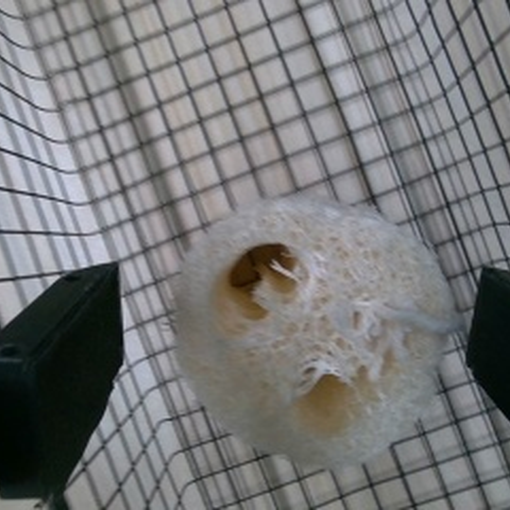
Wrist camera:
In centimeters, what is the displacement from the camera's optical center to the loofah? Use the axes x right, y up, z backward.

(1.4, -1.4, -9.9)

